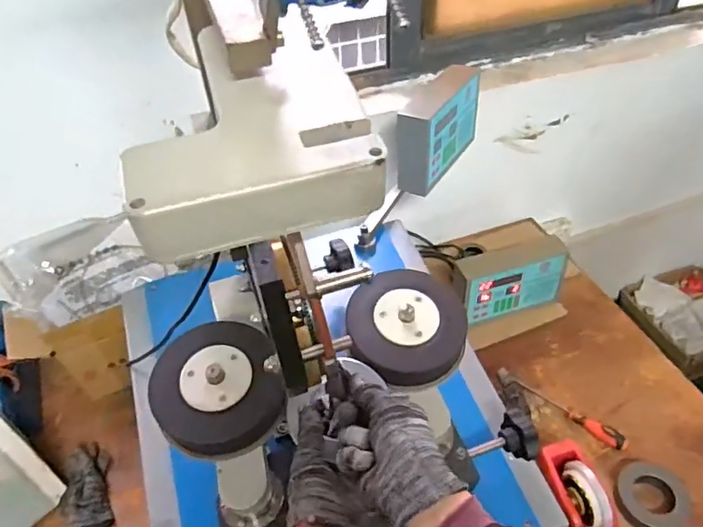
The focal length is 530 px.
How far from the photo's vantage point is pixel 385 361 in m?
0.565

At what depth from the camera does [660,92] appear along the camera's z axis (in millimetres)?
1216

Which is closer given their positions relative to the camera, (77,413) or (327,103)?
(327,103)

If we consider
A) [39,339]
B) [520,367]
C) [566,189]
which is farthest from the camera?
[566,189]

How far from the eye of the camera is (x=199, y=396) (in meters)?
0.519

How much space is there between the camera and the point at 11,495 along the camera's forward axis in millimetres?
839

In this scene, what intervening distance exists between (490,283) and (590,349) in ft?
0.782

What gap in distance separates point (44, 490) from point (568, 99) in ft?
4.108

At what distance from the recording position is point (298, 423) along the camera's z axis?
52.2cm

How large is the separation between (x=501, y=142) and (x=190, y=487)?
2.917 ft

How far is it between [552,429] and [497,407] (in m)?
0.231

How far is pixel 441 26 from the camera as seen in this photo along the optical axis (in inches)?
41.07

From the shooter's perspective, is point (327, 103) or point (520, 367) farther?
point (520, 367)

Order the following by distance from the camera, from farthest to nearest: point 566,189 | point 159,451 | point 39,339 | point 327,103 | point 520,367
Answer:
point 566,189 > point 520,367 > point 39,339 > point 159,451 > point 327,103

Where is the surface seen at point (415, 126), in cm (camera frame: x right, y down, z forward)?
(10.7, -22.6, 88.1)

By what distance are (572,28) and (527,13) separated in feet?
0.406

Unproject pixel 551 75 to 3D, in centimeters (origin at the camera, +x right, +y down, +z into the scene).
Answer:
(43.0, -40.4, 114.4)

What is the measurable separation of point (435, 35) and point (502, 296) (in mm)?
531

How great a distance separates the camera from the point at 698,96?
1266 mm

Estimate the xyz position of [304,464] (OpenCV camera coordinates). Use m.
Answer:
(-0.042, 0.179, 0.472)

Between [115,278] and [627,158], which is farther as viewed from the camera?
[627,158]

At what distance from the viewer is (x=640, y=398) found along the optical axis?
966mm

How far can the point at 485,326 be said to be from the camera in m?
1.084
